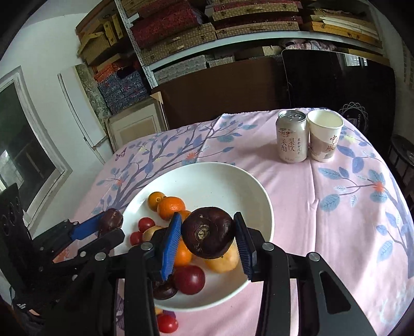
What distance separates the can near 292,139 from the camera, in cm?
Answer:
~24.4 centimeters.
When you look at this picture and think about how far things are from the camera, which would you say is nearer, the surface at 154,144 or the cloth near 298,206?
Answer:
The cloth near 298,206.
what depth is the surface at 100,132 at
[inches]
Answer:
~48.0 inches.
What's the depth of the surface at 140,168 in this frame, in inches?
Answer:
~17.1 inches.
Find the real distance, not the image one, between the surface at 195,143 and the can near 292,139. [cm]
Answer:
~26.2 centimeters.
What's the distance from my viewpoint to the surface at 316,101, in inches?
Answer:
~28.1 inches.
